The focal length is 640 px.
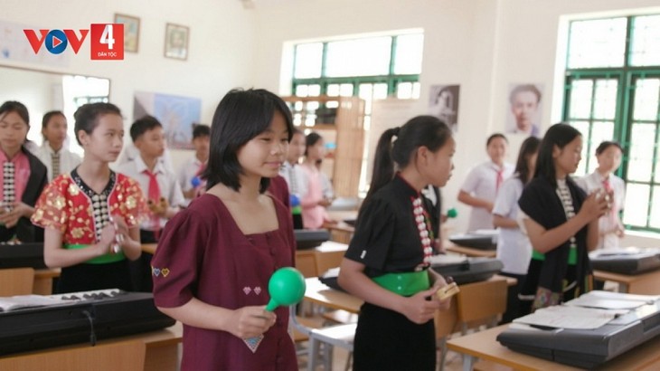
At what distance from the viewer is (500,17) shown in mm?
6906

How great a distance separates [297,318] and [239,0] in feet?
23.6

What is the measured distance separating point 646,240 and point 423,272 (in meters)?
4.83

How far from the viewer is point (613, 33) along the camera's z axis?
638 centimetres

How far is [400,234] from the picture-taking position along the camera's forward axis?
199cm

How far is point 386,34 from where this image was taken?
27.1 ft

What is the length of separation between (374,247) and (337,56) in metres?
7.35

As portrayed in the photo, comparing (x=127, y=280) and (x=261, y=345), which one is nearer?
(x=261, y=345)

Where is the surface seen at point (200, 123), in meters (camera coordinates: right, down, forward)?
(-1.86, -0.89, 9.16)

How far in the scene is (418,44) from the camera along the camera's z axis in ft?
26.5

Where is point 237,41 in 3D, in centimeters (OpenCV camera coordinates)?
(-140, -217, 966)

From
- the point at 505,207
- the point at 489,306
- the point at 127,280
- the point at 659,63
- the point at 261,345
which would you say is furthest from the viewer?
the point at 659,63

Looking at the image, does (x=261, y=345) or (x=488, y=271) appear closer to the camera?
(x=261, y=345)

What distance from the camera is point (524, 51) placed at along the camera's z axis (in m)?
6.76

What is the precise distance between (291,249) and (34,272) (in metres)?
1.70

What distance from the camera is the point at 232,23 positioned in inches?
376

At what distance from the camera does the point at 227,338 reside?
1381mm

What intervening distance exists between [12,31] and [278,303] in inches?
288

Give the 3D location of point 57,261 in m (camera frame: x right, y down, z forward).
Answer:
(-0.94, 0.26, 2.21)

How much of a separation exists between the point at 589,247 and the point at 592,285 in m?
0.24

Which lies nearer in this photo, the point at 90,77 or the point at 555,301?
the point at 555,301

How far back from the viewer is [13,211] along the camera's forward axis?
11.0ft

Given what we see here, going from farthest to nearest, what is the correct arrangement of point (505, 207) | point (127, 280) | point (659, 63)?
point (659, 63)
point (505, 207)
point (127, 280)
